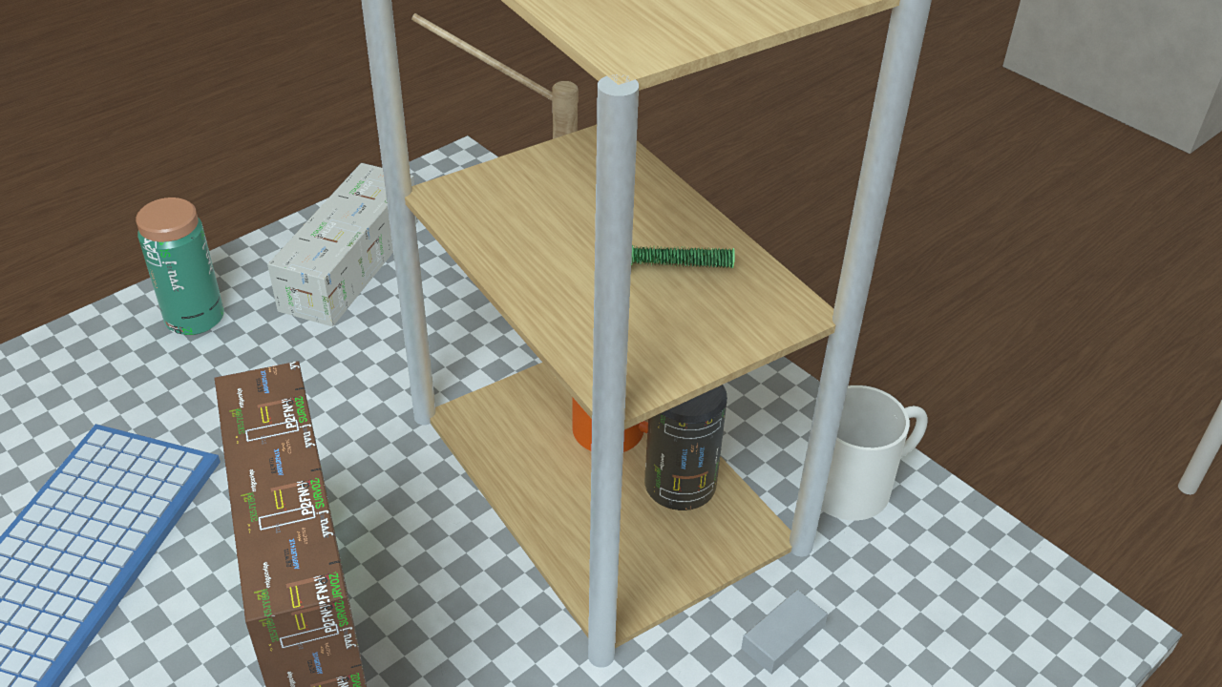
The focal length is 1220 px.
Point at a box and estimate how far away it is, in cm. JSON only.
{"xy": [335, 250], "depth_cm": 127.0}
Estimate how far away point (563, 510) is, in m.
1.10
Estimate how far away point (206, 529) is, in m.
1.08
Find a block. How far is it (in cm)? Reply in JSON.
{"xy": [784, 631], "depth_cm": 99.2}
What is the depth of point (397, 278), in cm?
106.1
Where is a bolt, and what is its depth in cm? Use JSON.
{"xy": [684, 257], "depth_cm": 92.5}
